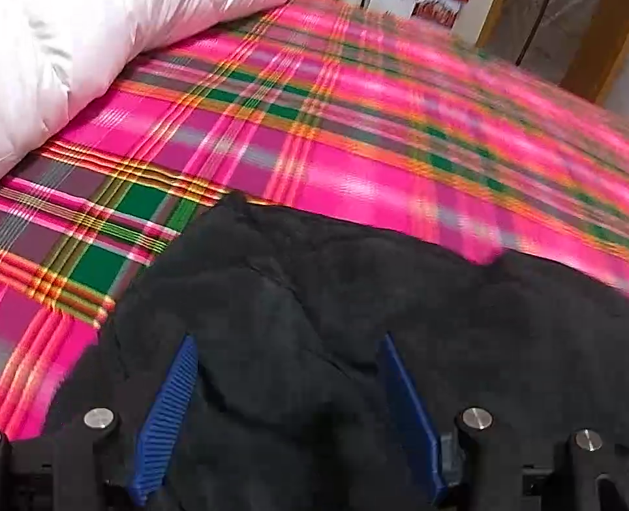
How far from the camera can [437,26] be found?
2059 millimetres

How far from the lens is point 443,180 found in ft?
1.422

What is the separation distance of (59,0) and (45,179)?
0.180 m

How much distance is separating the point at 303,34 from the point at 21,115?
559mm

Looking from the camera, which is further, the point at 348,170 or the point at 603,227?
the point at 603,227

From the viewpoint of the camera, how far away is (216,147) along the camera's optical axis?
14.99 inches

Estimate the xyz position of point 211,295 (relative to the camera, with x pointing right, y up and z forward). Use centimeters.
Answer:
(-4.6, -1.8, 17.5)

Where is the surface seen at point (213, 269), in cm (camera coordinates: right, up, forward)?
(-4.8, -0.7, 18.6)

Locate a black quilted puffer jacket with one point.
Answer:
(422,361)

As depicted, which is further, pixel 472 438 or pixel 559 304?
pixel 559 304

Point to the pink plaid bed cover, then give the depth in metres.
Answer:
[357, 126], 0.469 metres

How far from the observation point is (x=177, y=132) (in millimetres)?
384

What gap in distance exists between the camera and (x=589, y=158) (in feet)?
2.050

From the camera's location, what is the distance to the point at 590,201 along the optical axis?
51.2cm

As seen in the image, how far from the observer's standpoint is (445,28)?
2.050 meters

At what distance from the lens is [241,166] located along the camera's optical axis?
370 millimetres

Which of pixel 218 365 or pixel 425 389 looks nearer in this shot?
pixel 425 389

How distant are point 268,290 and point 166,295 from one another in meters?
0.047

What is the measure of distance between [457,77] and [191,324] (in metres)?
0.735
